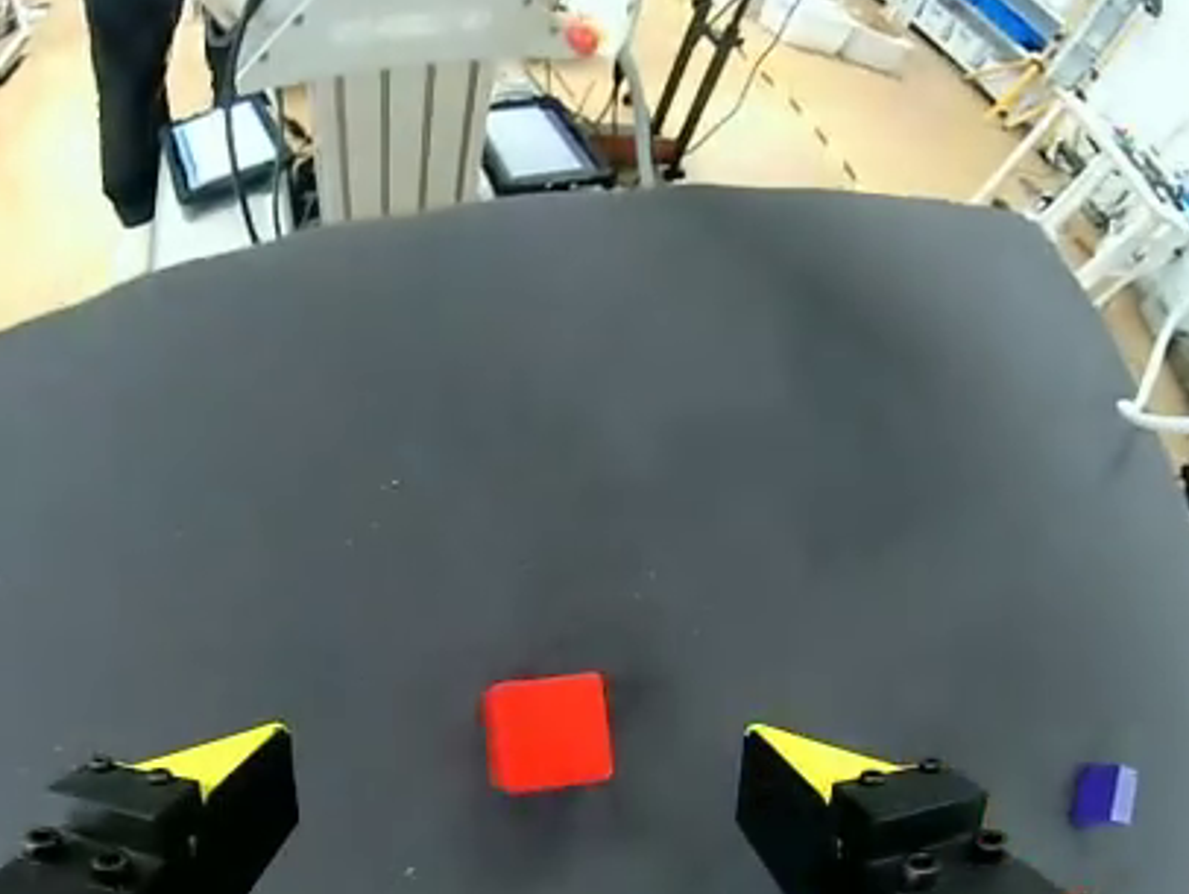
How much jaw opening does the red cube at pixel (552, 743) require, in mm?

34 mm

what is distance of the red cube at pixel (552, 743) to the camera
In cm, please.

16 cm

